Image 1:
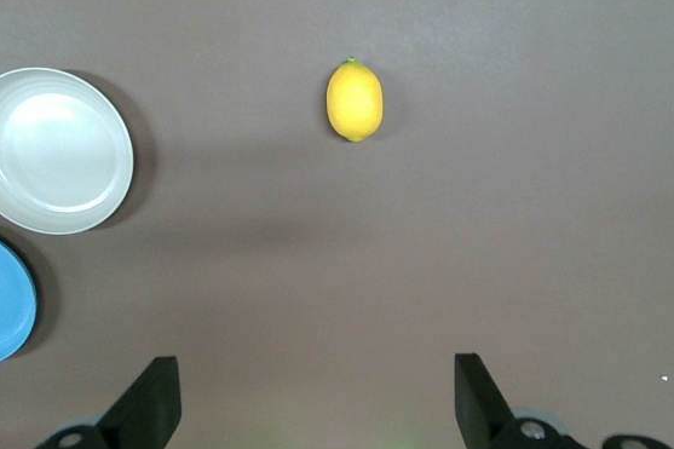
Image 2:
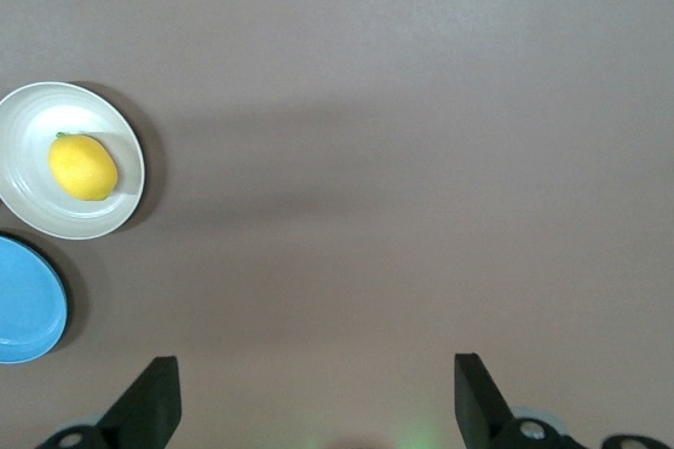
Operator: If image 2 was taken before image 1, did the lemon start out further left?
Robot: Yes.
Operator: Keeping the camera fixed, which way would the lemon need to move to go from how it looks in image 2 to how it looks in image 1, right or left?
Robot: Right.
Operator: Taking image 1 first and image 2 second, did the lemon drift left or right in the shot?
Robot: Left.
